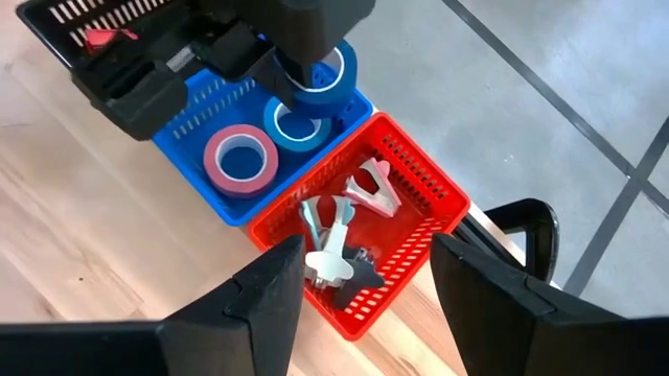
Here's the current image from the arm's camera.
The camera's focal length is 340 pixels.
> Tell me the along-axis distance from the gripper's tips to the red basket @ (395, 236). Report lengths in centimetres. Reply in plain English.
Around 18 cm forward.
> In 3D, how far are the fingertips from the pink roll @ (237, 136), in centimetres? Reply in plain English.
Looks like 21 cm.
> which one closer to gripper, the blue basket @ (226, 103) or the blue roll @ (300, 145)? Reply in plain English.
the blue roll
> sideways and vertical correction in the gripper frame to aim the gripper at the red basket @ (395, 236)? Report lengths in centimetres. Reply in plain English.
Shift 4 cm right and 10 cm down.
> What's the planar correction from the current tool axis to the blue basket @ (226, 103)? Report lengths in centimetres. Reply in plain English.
It's 12 cm left and 2 cm up.
